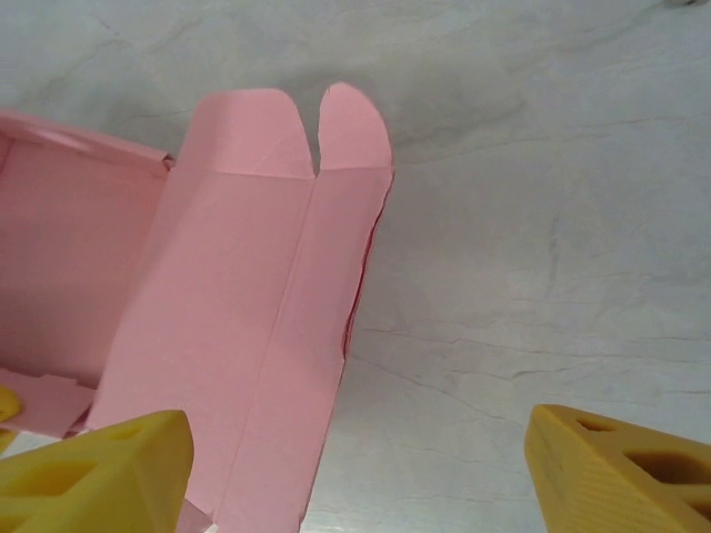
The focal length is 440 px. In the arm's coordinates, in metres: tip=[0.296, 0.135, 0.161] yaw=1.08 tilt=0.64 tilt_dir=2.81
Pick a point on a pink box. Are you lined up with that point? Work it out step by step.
Pink box: pixel (191, 285)
Where the gripper would land, going straight down: (388, 379)
Gap right in the image ~ -0.089 m
Gap up in the image ~ 0.046 m
Image right, in the arm's axes = (cos(yaw), sin(yaw)) = (cos(1.08), sin(1.08)) = (0.471, 0.882)
Image up, in the arm's axes = (-sin(yaw), cos(yaw)) = (-0.882, 0.471)
Move = gap right * image right + gap up * image up = -0.089 * (0.471, 0.882) + 0.046 * (-0.882, 0.471) = (-0.082, -0.057) m
New position = tip + move = (0.296, 0.135) + (-0.082, -0.057) = (0.214, 0.078) m
Length of the move = sqrt((-0.082)**2 + (-0.057)**2) = 0.100 m
Lined up (within 0.02 m)? 0.100 >= 0.02, so no
